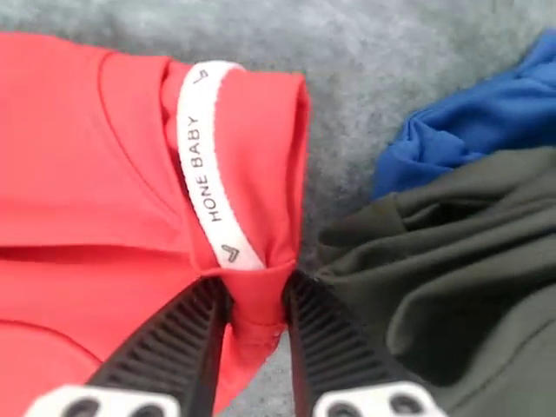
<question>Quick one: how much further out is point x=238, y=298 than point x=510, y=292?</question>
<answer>0.026 metres</answer>
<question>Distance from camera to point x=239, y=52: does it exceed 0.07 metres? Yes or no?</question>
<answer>Yes</answer>
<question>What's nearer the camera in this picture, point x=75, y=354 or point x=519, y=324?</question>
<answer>Point x=519, y=324</answer>
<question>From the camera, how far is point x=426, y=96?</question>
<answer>0.145 metres</answer>
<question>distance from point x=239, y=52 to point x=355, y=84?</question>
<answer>0.042 metres</answer>
